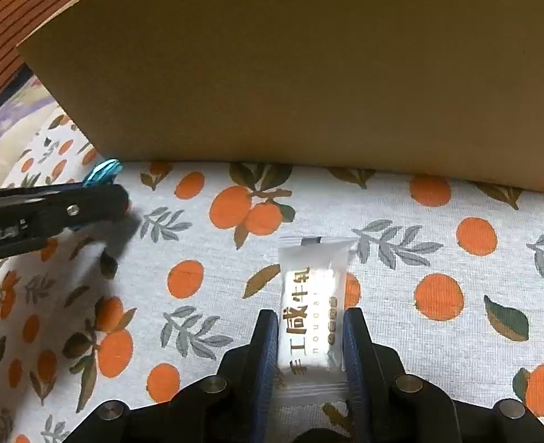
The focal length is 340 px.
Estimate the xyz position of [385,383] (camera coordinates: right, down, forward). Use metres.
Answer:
(0.027, 0.040, 0.074)

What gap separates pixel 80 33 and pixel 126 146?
98mm

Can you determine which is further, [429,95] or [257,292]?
[257,292]

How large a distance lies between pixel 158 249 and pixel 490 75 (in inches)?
6.92

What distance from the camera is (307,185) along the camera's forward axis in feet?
0.568

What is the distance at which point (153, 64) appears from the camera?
0.143m

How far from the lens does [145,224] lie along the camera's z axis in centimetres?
19.6

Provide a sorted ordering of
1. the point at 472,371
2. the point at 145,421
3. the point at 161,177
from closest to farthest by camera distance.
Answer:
the point at 145,421
the point at 472,371
the point at 161,177

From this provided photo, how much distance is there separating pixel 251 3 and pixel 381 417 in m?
0.130

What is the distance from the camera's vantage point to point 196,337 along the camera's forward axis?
0.473 ft

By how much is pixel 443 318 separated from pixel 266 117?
11.7 cm

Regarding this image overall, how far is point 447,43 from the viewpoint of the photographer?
9.1cm

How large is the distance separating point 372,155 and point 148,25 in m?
0.118

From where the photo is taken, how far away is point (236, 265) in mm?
159

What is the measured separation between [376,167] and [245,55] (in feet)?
0.268

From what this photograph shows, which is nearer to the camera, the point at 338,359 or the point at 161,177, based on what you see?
the point at 338,359

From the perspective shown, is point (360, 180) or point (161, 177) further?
point (161, 177)

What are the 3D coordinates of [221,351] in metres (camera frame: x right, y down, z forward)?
(-0.022, 0.054, 0.137)

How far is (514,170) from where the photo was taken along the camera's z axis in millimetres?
124

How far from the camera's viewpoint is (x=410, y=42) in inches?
3.81

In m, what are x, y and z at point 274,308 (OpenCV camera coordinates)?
(0.001, 0.037, 0.141)

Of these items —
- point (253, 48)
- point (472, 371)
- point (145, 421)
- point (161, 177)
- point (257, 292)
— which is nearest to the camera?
point (145, 421)

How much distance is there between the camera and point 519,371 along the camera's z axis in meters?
0.093
